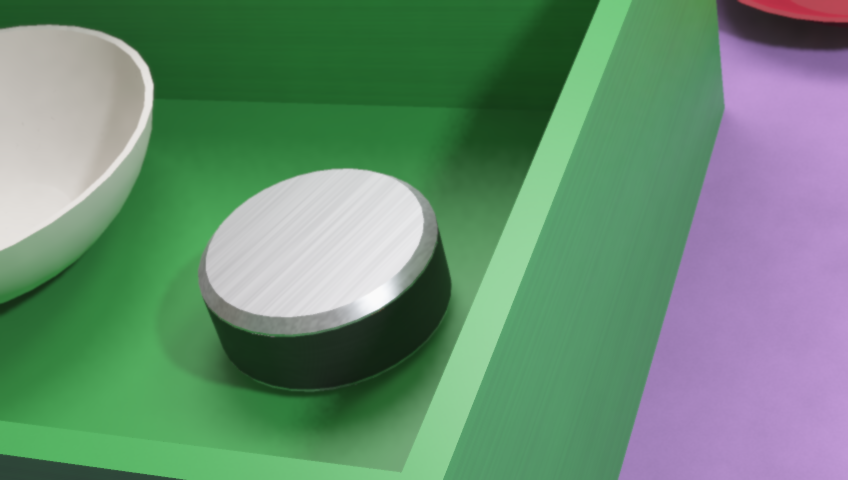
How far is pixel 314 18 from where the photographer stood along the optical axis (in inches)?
23.61

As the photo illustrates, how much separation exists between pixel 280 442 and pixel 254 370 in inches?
1.12

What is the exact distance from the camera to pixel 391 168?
58.5 cm

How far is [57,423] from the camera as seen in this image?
0.510 meters

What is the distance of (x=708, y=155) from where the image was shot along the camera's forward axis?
1.804ft

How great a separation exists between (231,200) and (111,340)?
0.083 meters

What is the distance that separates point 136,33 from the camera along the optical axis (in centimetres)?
63.7

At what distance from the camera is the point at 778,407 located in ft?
1.492

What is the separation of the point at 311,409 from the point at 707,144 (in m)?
0.180

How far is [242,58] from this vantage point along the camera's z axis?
62.7cm

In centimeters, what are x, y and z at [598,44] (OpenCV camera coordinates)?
(4.9, -5.5, 41.1)

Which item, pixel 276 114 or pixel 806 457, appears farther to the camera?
pixel 276 114

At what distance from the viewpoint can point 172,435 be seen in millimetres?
495

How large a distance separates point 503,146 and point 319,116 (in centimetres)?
8.8

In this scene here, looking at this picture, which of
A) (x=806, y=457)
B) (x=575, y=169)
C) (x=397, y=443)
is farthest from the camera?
(x=397, y=443)

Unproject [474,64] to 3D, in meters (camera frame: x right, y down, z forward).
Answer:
(0.020, -0.071, 0.589)

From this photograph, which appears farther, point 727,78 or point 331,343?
point 727,78

